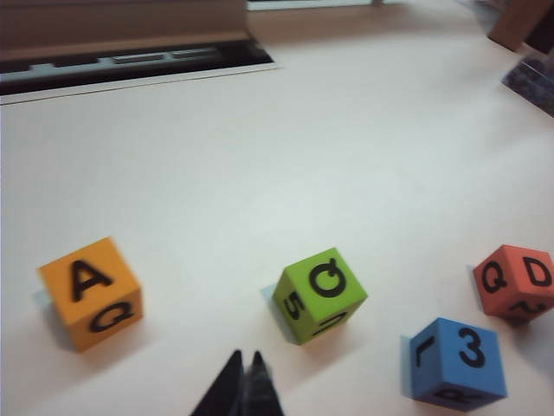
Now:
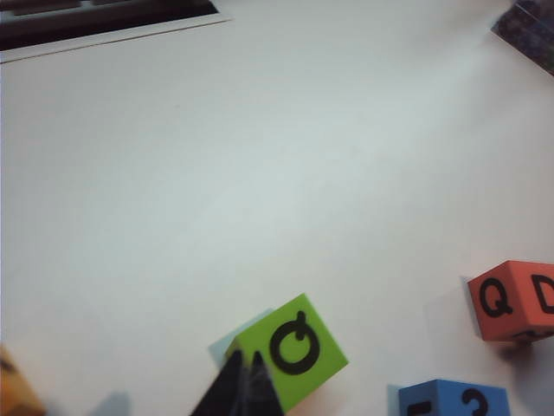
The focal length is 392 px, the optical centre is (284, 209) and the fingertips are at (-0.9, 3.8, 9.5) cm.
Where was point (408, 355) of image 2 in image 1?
[419, 316]
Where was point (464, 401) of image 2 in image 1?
[461, 335]
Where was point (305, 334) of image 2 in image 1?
[335, 273]
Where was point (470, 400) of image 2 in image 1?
[465, 335]
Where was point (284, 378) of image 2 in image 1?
[319, 298]
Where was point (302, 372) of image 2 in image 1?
[333, 296]
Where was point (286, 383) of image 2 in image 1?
[320, 302]
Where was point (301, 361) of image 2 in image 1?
[332, 290]
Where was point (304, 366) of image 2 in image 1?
[334, 293]
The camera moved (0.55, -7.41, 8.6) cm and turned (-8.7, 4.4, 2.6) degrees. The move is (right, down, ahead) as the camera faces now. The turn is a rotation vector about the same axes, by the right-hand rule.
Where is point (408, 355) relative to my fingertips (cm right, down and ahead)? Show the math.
Match in image 1: (419, 316)
Lens distortion: small
Without the rotation = (419, 316) rotated by (8.7, -4.4, -2.6) degrees = (386, 247)
Parallax in y = 247 − 355 = -108 px
Pixels from centre = 247 − 209 = 38 px
Depth = (focal length × move down − pixels from centre × move ahead) / parallax = (392 × (-7.41) − 38 × 8.6) / (-108) = (-2904.72 − 326.8) / (-108) = -3231.52 / (-108) = 29.9 cm
Right of the camera = (x − centre x) × depth / focal length = (408 − 284) × 29.9 / 392 = 9.5 cm
Down from the camera = (y − centre y) × depth / focal length = (355 − 209) × 29.9 / 392 = 11.1 cm
Offset = (right, down, depth) − fingertips = (9.5, 11.1, 29.9) − (-0.9, 3.8, 9.5) = (10.4, 7.3, 20.4) cm
Would the fingertips close on that exact spot? no
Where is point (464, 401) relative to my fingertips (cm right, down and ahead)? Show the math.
Match in image 1: (461, 335)
Lens distortion: small
Without the rotation = (461, 335) rotated by (8.7, -4.4, -2.6) degrees = (424, 262)
Parallax in y = 262 − 401 = -139 px
Pixels from centre = 262 − 209 = 53 px
Depth = (focal length × move down − pixels from centre × move ahead) / parallax = (392 × (-7.41) − 53 × 8.6) / (-139) = (-2904.72 − 455.8) / (-139) = -3360.52 / (-139) = 24.2 cm
Right of the camera = (x − centre x) × depth / focal length = (464 − 284) × 24.2 / 392 = 11.1 cm
Down from the camera = (y − centre y) × depth / focal length = (401 − 209) × 24.2 / 392 = 11.9 cm
Offset = (right, down, depth) − fingertips = (11.1, 11.9, 24.2) − (-0.9, 3.8, 9.5) = (12.0, 8.1, 14.7) cm
Would the fingertips close on that exact spot? no
